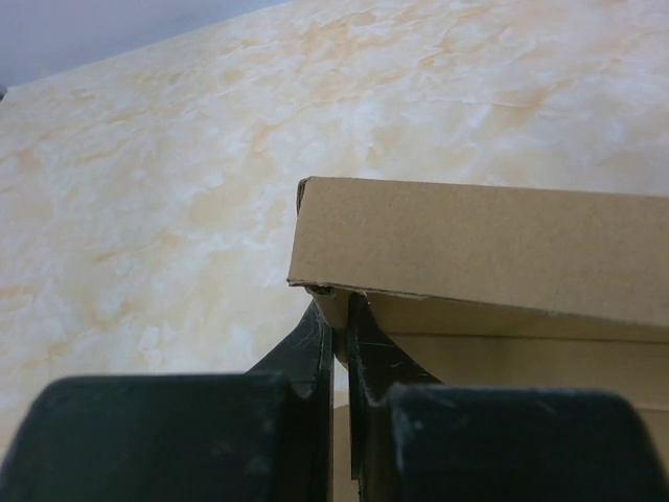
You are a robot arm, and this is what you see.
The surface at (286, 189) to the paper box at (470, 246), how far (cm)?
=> 22.9cm.
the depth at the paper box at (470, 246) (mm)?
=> 81mm.
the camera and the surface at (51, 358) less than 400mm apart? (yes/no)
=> Yes.
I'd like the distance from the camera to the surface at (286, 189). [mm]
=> 296mm.
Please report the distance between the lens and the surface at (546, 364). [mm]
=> 183mm.
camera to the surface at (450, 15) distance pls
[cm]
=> 35.8cm.
